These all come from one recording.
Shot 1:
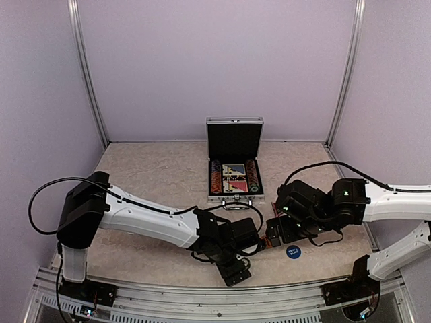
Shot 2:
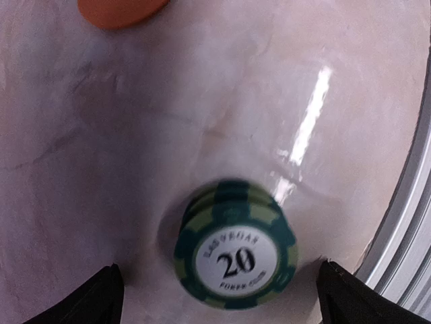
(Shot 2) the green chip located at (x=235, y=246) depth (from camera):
69 millimetres
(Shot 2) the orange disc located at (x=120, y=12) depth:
79 millimetres
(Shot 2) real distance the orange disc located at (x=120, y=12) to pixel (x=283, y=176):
95 millimetres
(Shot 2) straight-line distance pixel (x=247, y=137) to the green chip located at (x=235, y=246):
40 millimetres
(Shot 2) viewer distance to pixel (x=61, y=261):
98 millimetres
